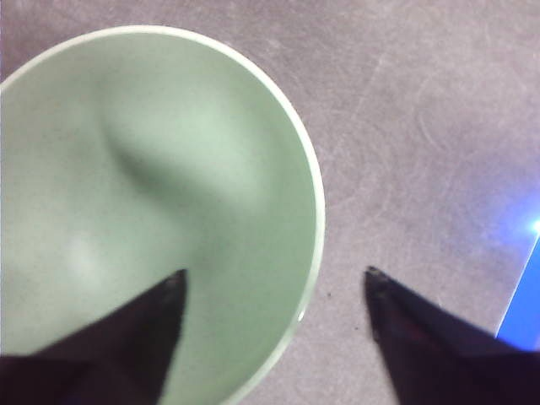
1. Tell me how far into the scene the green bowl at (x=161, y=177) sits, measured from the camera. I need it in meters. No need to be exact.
It's about 0.22 m away.
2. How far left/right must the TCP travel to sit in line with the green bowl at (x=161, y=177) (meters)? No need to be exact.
Maybe 0.07 m left.
